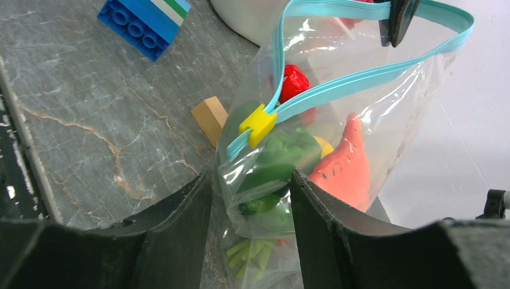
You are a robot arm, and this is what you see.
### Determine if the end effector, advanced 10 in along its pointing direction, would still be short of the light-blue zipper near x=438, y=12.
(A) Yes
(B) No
(B) No

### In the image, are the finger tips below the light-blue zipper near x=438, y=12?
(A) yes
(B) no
(A) yes

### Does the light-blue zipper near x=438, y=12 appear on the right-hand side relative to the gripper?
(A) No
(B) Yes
(B) Yes

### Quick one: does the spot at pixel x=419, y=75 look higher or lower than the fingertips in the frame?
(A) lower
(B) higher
(B) higher

